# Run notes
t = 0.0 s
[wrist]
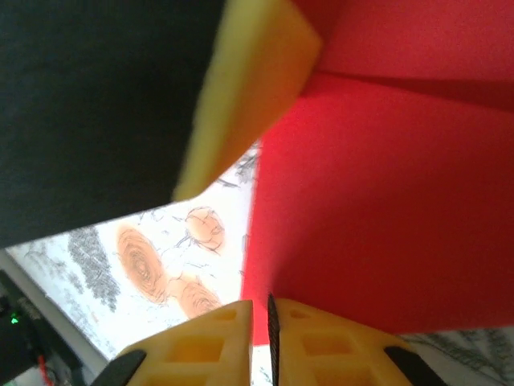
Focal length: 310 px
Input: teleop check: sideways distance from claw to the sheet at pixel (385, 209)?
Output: 2.6 cm right
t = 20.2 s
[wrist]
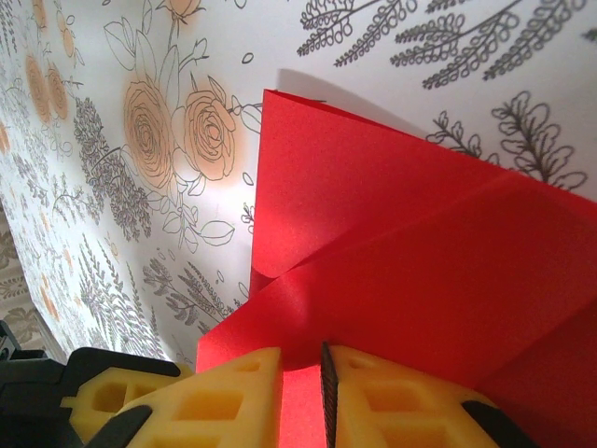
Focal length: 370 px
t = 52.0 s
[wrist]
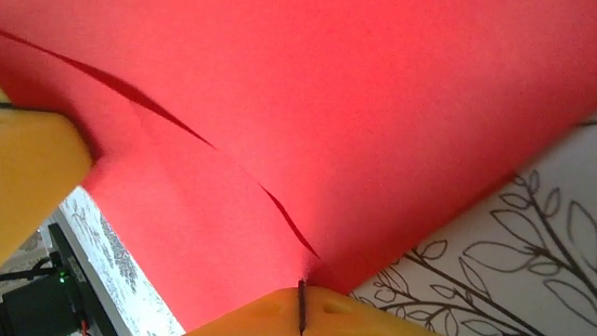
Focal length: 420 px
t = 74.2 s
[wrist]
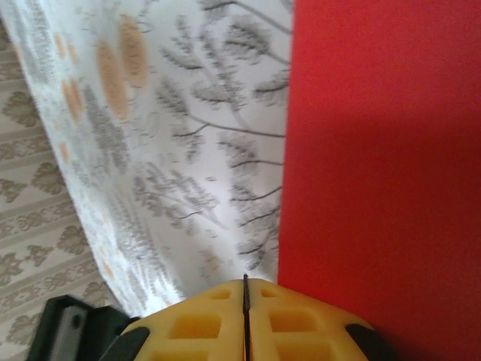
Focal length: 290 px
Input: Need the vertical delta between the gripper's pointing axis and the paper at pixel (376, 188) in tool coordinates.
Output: 4.7 cm up
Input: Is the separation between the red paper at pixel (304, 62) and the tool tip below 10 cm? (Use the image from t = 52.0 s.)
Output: Yes
